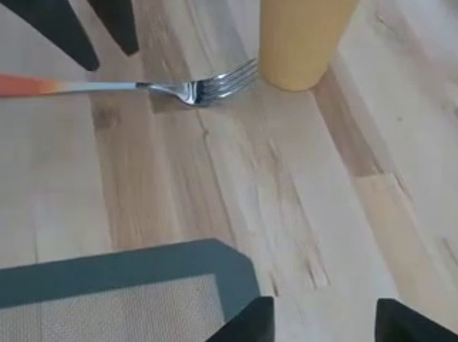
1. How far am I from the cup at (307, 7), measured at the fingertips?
26.3 cm
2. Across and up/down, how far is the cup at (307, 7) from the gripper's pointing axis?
0.6 cm right and 9.2 cm up
